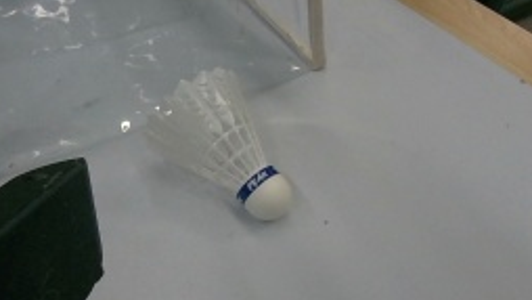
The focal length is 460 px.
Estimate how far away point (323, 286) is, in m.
0.222
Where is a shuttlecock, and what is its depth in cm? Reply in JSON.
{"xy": [227, 143], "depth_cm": 23.2}
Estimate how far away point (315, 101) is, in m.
0.311
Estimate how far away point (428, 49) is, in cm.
35.6
